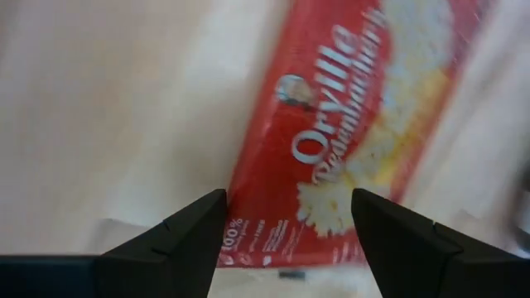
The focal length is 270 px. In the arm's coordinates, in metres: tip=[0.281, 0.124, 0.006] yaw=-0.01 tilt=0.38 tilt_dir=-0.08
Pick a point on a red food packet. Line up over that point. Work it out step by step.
Red food packet: pixel (368, 60)
Where the gripper would land: (283, 189)
Gap right in the picture ~ 0.040 m
Gap up in the picture ~ 0.052 m
Picture right, in the arm's axes = (cos(yaw), sin(yaw)) = (cos(-0.01), sin(-0.01)) = (1.000, -0.010)
Picture up, in the arm's axes = (-sin(yaw), cos(yaw)) = (0.010, 1.000)
Move = gap right * picture right + gap up * picture up = 0.040 * (1.000, -0.010) + 0.052 * (0.010, 1.000) = (0.041, 0.052) m
Target = tip + move = (0.281, 0.124) + (0.041, 0.052) = (0.322, 0.176) m
Distance to move = sqrt(0.041**2 + 0.052**2) = 0.066 m
Lined up to begin with (within 0.02 m)? 0.066 >= 0.02, so no
